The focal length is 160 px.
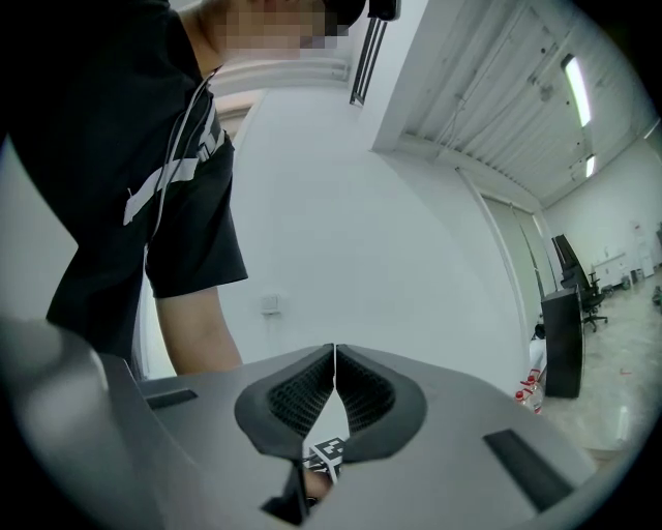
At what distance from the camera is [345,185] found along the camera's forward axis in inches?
35.39

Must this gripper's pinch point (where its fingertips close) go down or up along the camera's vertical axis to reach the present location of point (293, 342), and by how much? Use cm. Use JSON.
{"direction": "down", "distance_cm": 26.1}

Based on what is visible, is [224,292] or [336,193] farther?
[336,193]

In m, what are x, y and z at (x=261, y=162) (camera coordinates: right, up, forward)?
(-0.493, 0.704, 0.874)

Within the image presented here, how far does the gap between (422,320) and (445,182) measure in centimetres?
124.3

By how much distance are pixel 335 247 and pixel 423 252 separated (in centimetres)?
52.2

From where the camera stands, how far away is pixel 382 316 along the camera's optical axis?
694 mm

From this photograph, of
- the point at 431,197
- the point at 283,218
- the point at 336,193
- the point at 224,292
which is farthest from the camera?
the point at 431,197

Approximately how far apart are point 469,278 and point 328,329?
0.966 m

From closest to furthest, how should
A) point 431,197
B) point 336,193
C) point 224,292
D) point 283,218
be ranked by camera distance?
point 224,292, point 283,218, point 336,193, point 431,197

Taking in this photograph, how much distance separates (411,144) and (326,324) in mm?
1568

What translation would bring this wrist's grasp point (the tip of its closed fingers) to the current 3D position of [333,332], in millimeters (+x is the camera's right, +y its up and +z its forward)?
(2, -229, 536)

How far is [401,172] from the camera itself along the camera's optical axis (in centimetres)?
104.5

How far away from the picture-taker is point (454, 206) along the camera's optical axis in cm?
105.2

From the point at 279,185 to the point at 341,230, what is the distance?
1.512 ft

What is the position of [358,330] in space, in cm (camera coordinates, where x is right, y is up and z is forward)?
(10.4, -28.1, 66.0)

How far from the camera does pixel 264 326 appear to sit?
607mm

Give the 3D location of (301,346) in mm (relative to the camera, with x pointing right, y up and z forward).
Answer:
(-139, -331, 606)

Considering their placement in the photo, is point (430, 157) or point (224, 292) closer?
point (224, 292)

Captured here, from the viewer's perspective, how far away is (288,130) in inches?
40.29

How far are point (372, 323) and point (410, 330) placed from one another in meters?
0.203

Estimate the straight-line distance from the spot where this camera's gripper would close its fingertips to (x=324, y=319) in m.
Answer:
0.575

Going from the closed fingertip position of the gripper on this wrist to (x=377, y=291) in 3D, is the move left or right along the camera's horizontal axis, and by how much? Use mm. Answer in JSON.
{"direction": "right", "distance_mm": 208}

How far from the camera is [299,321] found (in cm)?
63.6

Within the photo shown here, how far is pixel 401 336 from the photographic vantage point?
0.678 metres

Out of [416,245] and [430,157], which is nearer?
[416,245]

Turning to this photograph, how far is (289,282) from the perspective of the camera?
0.678 meters
